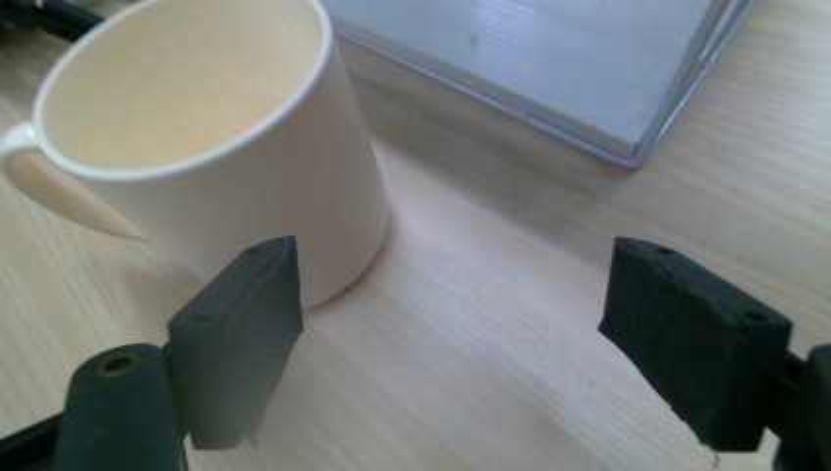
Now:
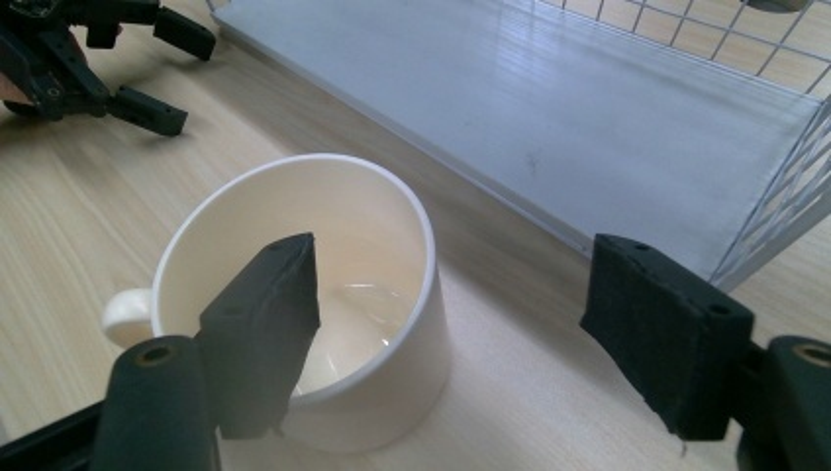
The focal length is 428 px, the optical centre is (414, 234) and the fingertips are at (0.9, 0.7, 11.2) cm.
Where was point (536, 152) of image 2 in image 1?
[478, 30]
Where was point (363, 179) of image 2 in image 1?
[276, 2]
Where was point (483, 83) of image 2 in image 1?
out of view
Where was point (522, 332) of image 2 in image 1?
[465, 197]
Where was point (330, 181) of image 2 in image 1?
[240, 14]
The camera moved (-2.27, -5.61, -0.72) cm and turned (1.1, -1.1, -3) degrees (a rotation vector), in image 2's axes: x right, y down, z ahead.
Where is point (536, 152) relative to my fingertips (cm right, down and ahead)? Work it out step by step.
Match in image 1: (478, 30)
Lens distortion: small
Without the rotation = (478, 30) rotated by (-1.1, 1.1, 3) degrees = (496, 43)
Shift in y = 43 - 152 = -109 px
Pixels from centre = 43 - 234 = -191 px
Depth = (focal length · move down - pixels from centre · move ahead) / shift = (428 · (-5.61) - (-191) · (-0.72)) / (-109) = (-2401.08 - 137.52) / (-109) = -2538.6 / (-109) = 23.3 cm
Right of the camera = (x - centre x) · depth / focal length = (536 - 414) · 23.3 / 428 = 6.6 cm
Down from the camera = (y - centre y) · depth / focal length = (152 - 234) · 23.3 / 428 = -4.5 cm
Offset = (right, down, depth) - fingertips = (6.6, -4.5, 23.3) - (0.9, 0.7, 11.2) = (5.7, -5.2, 12.1) cm
Would closing now pinch that exact spot? no
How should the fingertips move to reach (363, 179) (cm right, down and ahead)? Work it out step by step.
Match in image 1: (276, 2)
Lens distortion: small
Without the rotation = (276, 2) rotated by (-1.1, 1.1, 3) degrees = (298, 7)
Shift in y = 7 - 179 = -172 px
Pixels from centre = 7 - 234 = -227 px
Depth = (focal length · move down - pixels from centre · move ahead) / shift = (428 · (-5.61) - (-227) · (-0.72)) / (-172) = (-2401.08 - 163.44) / (-172) = -2564.52 / (-172) = 14.9 cm
Right of the camera = (x - centre x) · depth / focal length = (363 - 414) · 14.9 / 428 = -1.8 cm
Down from the camera = (y - centre y) · depth / focal length = (179 - 234) · 14.9 / 428 = -1.9 cm
Offset = (right, down, depth) - fingertips = (-1.8, -1.9, 14.9) - (0.9, 0.7, 11.2) = (-2.7, -2.6, 3.7) cm
Would closing now pinch that exact spot? no
